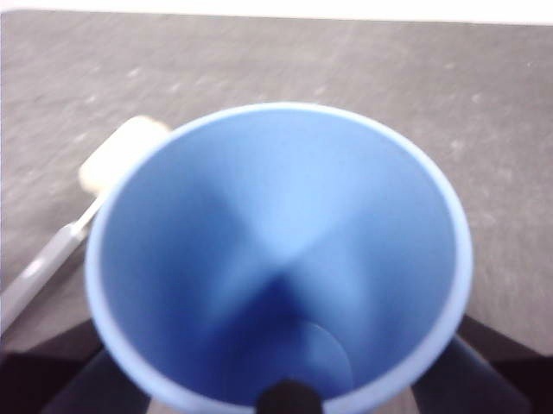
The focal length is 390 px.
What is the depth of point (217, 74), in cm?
49.5
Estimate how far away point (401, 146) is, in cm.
8.8
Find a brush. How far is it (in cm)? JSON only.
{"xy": [64, 244], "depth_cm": 28.7}
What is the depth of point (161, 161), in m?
0.093
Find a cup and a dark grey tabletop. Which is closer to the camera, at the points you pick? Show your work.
Cup: at (281, 260), depth ≈ 13.4 cm
Dark grey tabletop: at (415, 86), depth ≈ 43.3 cm
Depths: 13.4 < 43.3
Closer: cup
